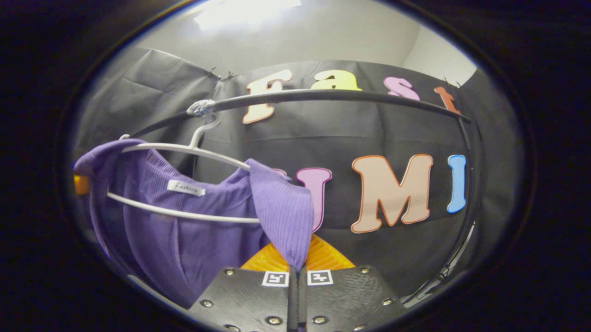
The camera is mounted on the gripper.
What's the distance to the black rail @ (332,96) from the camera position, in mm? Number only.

173

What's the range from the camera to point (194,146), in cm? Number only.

16.4

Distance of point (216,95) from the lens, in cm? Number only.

74.9

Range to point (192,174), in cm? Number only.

58.7

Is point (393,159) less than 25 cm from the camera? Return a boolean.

False

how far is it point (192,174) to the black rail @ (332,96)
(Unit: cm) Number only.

70.6

